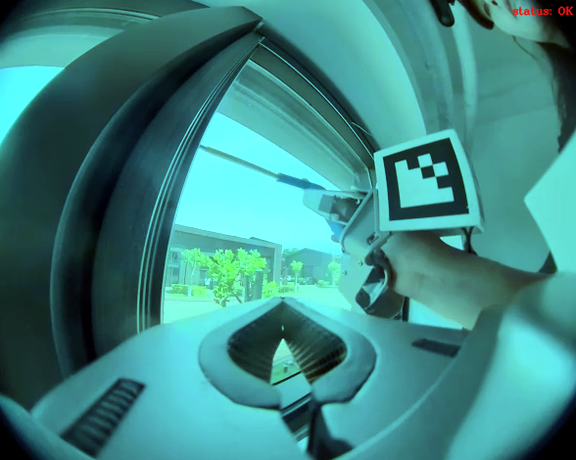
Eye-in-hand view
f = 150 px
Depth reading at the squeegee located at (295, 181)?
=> 22.6 cm
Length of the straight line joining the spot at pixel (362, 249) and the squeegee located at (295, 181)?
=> 15.6 cm
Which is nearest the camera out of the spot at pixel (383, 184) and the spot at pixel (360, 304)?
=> the spot at pixel (383, 184)
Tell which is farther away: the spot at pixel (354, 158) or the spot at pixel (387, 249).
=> the spot at pixel (354, 158)
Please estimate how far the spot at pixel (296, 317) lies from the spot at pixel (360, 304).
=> 8.4 cm
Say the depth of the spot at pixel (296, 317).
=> 8.5 cm
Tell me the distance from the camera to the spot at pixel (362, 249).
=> 10.9 cm
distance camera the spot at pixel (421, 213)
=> 7.5 cm
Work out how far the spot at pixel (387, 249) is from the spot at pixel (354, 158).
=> 73.5 cm
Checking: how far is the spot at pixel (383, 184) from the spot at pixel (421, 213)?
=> 3.3 cm
